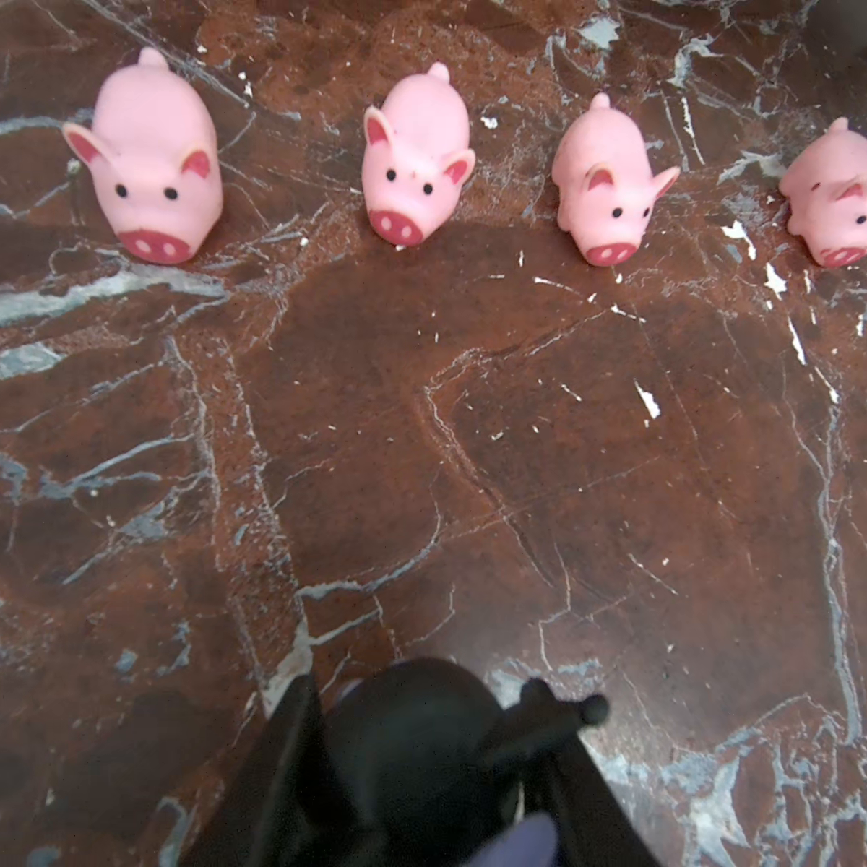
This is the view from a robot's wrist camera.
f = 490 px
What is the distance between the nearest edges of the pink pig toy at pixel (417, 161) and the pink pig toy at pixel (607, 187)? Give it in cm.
4
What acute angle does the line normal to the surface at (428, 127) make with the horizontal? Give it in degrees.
83
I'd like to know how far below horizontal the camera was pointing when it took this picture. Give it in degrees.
70
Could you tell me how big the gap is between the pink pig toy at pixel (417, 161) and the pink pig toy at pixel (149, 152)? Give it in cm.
4
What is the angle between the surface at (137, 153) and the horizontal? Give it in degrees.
2
